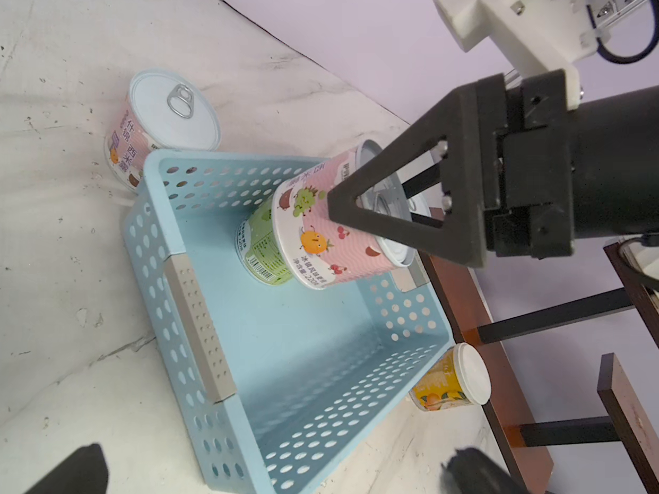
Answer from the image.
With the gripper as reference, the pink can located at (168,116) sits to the left.
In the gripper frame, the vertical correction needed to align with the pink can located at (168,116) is 0.06 m up.
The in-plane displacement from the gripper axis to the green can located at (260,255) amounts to 0.02 m left and 0.05 m down.
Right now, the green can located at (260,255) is 0.24 m from the gripper tips.
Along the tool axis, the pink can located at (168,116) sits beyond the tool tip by 0.23 m.
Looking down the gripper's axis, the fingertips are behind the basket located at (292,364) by 0.20 m.
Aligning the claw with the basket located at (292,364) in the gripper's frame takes 0.01 m right and 0.14 m down.
